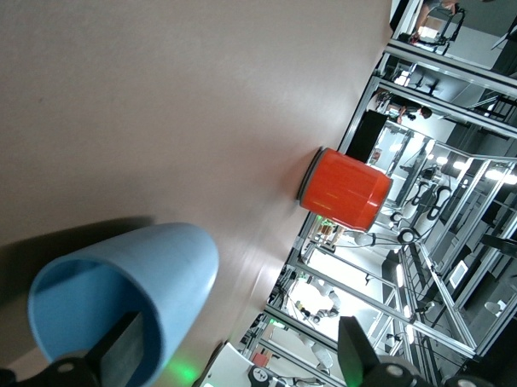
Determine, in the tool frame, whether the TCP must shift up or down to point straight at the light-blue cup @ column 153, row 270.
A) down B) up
B
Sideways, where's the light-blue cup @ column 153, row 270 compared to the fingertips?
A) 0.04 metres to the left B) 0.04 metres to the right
A
